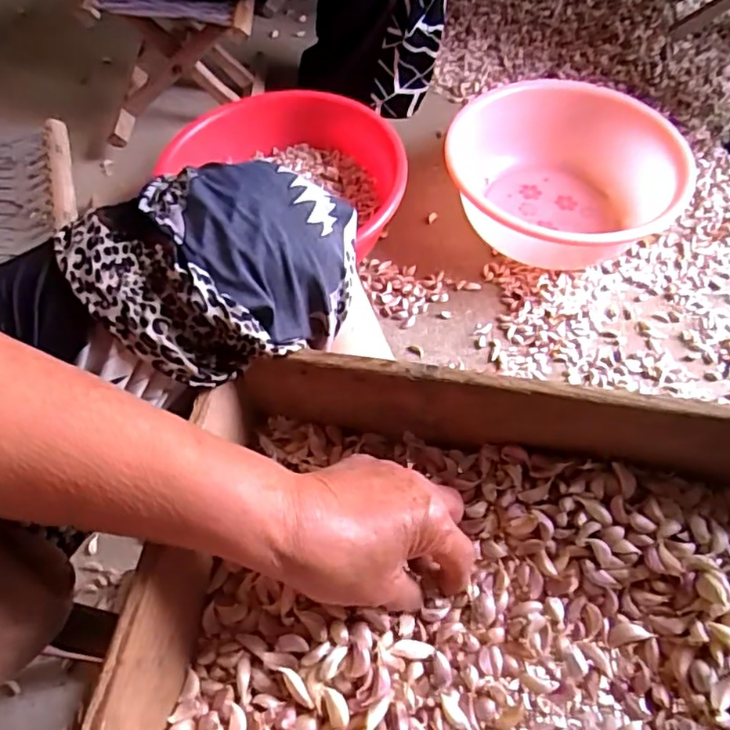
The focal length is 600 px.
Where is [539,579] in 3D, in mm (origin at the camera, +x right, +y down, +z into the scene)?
(113, 139, 393)

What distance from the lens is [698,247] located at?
95.9 cm

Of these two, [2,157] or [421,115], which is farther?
[421,115]

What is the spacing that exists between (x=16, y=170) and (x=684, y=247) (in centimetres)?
101.7

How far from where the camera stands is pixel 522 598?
39.3 centimetres

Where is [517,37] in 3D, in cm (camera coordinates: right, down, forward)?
(31.3, -67.2, 124.2)

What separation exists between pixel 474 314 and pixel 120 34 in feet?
3.340

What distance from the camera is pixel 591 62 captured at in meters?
1.190

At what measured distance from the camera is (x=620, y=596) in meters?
0.389

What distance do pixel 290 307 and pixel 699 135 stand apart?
1.010 meters

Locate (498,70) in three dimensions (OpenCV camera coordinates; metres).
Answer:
(0.269, -0.593, 1.215)

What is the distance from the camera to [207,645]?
37.7 centimetres

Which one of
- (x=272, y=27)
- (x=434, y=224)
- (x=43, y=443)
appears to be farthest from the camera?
(x=272, y=27)

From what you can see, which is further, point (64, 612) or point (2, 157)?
point (2, 157)

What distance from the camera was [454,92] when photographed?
119.5cm

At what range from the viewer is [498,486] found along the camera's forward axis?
0.413 metres

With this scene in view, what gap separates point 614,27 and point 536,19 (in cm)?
15.7

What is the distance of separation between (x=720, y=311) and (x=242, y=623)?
0.834 metres

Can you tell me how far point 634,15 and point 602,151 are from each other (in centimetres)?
43.6

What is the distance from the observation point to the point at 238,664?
14.53 inches

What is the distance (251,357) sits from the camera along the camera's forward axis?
1.220ft

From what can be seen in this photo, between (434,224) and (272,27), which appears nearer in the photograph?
(434,224)

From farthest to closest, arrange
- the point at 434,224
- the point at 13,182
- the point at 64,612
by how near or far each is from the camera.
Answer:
the point at 434,224 > the point at 13,182 > the point at 64,612
